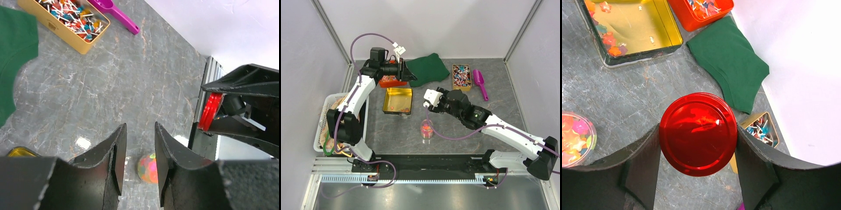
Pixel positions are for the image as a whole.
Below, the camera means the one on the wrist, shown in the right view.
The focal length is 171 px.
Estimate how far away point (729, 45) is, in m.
0.529
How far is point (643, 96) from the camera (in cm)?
37.3
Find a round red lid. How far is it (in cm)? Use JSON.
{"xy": [698, 133], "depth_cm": 12.7}
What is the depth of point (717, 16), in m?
0.499
